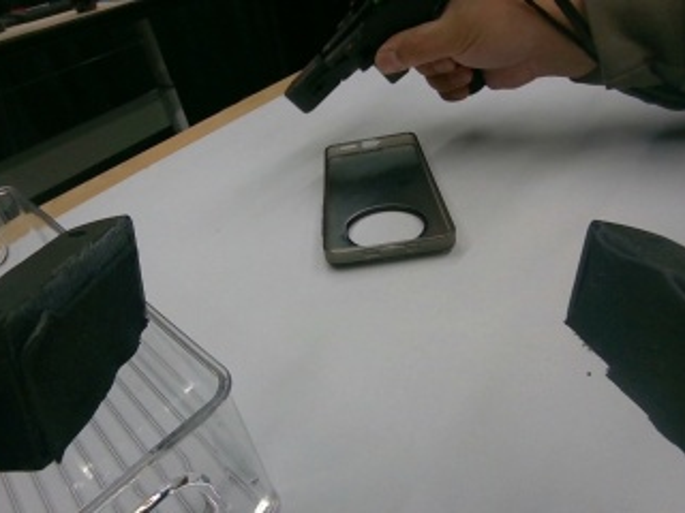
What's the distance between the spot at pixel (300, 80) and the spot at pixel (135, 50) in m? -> 1.811 metres
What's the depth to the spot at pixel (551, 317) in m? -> 0.230 metres
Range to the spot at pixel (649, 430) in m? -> 0.179 metres
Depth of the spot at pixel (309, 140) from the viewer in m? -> 0.453 metres
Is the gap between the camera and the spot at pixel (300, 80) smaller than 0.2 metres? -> No
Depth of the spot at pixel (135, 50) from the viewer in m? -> 1.823 metres
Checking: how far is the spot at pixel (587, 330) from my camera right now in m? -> 0.087 metres
